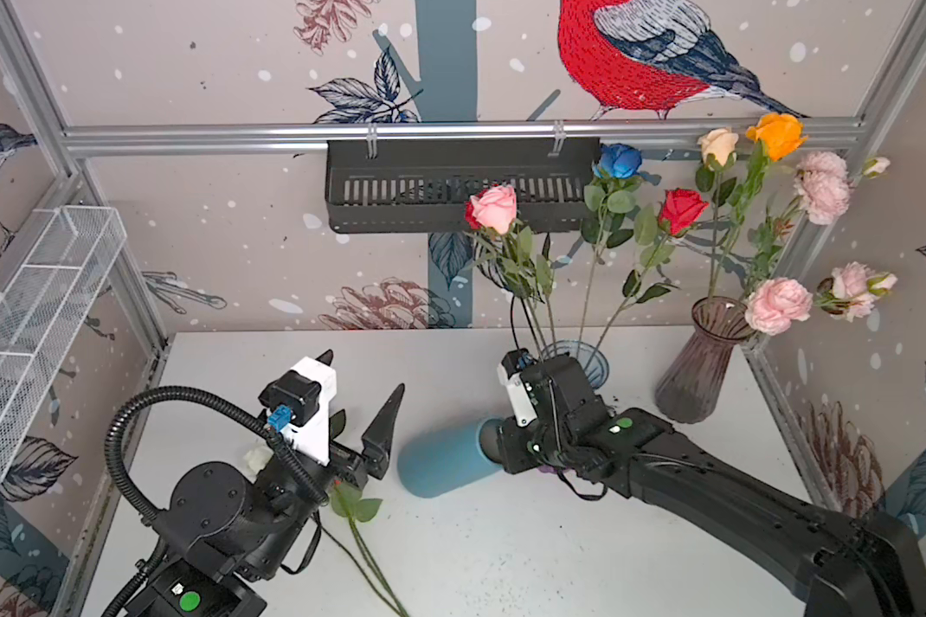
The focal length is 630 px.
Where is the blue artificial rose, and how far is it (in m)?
(607, 226), 0.871 m
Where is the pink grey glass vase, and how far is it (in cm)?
(690, 388), 107.1 cm
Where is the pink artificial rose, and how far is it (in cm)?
(509, 256), 84.5 cm
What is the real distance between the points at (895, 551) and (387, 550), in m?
0.65
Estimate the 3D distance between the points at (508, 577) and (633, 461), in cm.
39.4
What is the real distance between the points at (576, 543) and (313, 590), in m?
0.40
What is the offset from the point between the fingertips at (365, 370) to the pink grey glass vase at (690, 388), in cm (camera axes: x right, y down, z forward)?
50.8, 1.6, 46.9
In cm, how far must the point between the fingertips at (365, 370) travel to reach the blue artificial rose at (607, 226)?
46.0
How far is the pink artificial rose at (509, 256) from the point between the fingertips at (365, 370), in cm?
33.7
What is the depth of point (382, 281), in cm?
121.1
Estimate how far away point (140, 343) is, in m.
1.27
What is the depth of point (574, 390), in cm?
66.6
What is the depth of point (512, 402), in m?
0.79
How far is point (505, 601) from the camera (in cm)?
89.8
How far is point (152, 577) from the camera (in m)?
0.52
